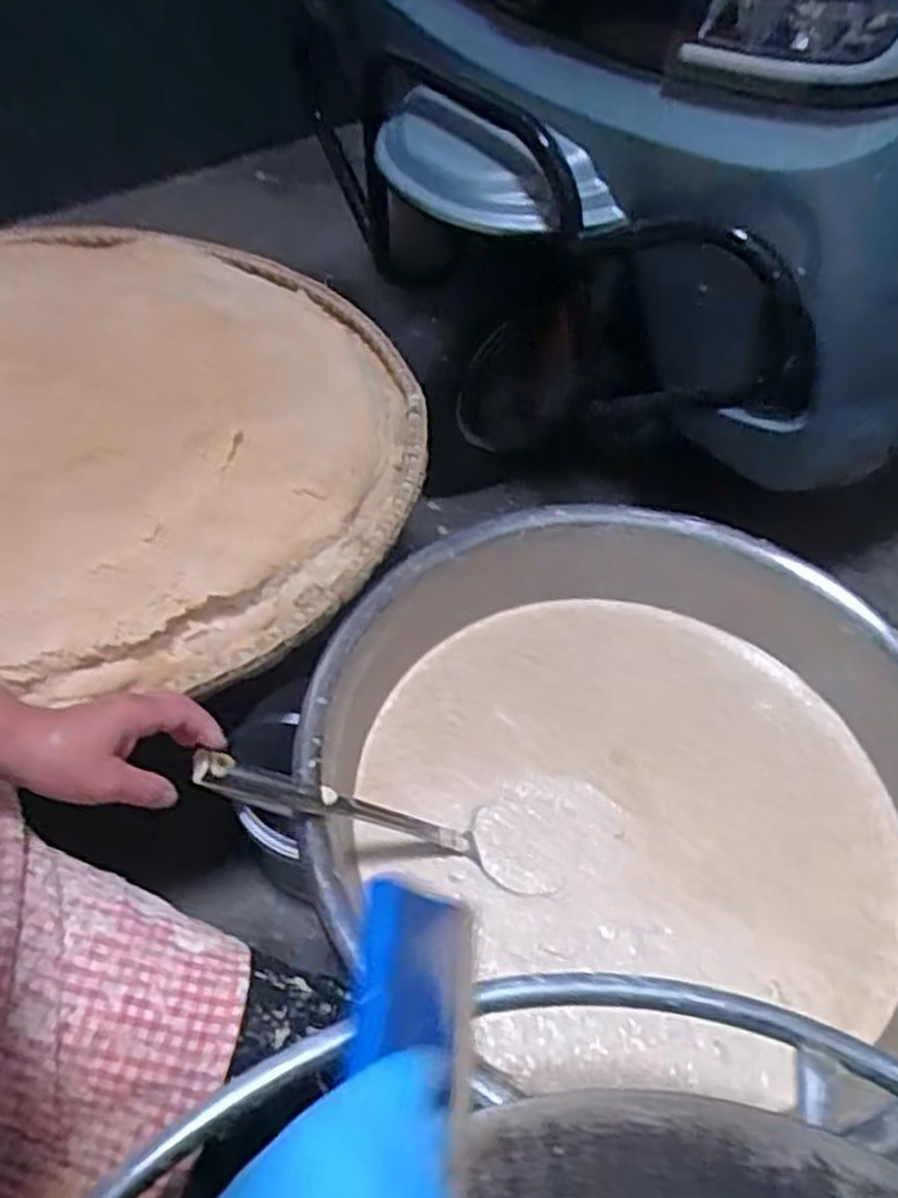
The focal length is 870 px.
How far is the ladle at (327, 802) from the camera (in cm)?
71.8
